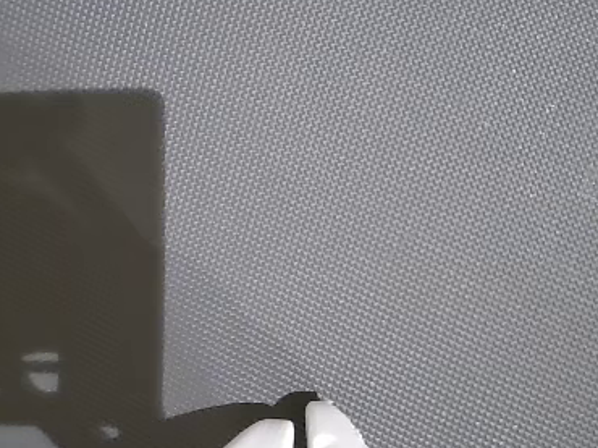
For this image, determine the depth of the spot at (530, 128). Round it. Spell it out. Ten centimetres.
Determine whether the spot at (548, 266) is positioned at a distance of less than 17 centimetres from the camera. Yes.
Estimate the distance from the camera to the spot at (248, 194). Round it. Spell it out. Ten centimetres.
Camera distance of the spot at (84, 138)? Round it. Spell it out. Ten centimetres.
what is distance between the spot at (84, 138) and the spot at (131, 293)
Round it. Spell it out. Three centimetres.
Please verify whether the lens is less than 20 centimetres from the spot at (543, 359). Yes.
